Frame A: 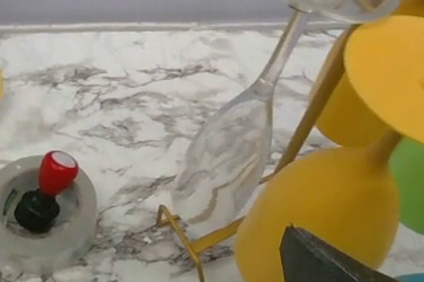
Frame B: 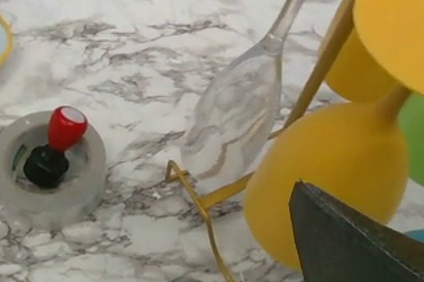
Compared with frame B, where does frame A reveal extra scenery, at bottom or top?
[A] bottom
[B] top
B
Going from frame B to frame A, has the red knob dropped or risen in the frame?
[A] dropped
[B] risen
A
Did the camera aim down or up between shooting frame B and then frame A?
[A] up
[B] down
A
